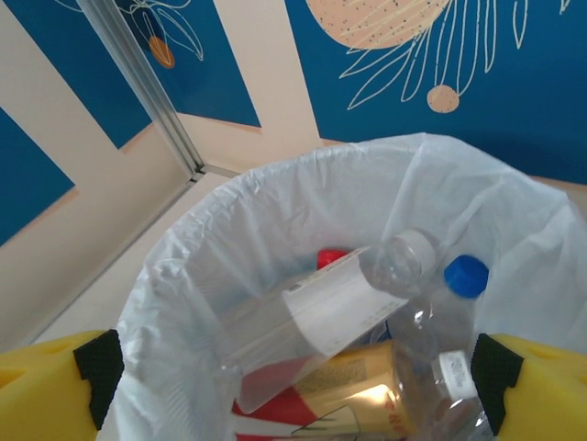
**Could a small rightward step, from the camera's view, help line the gripper up with the bottle at (x=394, y=265)?**
yes

**If one arm comes in from the left edge of the photo and another from the right, which arm is farther from the bottle at (x=394, y=265), left or right?**
left

